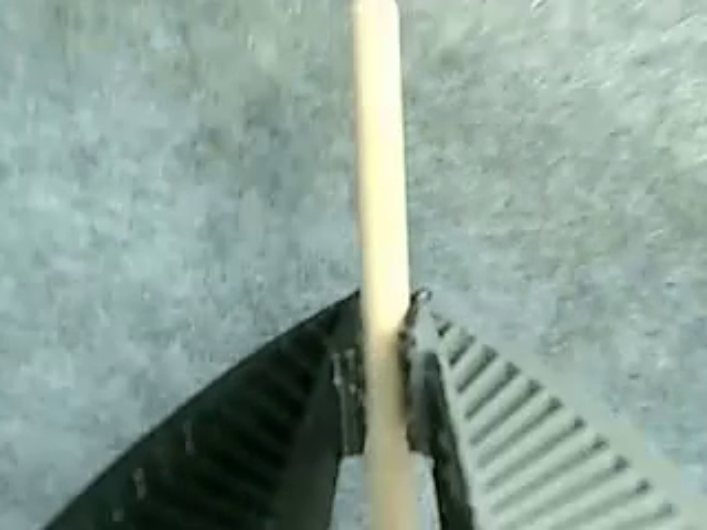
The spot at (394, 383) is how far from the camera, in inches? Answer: 5.1 inches
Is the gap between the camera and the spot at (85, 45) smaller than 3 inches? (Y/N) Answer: N
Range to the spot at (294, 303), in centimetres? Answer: 15.2 centimetres
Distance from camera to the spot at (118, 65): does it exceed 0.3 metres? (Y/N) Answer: N
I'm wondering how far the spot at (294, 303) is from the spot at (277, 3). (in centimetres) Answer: 4.4 centimetres
